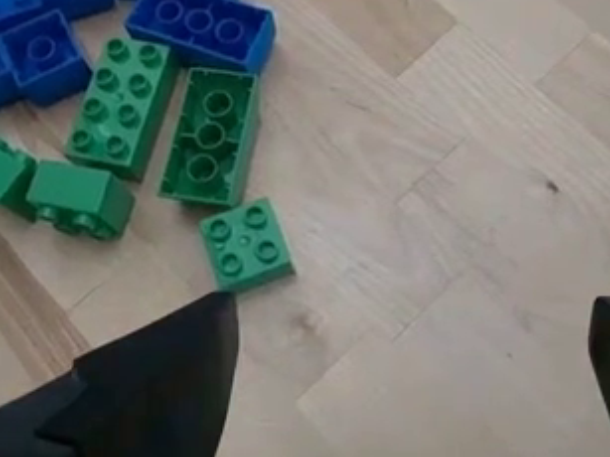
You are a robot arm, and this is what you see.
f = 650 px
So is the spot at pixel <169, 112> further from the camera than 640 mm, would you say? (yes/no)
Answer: no
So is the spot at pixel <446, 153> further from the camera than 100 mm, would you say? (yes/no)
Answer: yes
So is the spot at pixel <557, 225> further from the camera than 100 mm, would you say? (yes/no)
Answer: yes
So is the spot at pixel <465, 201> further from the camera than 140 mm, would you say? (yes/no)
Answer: yes
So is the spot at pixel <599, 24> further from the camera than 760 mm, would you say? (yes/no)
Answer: no
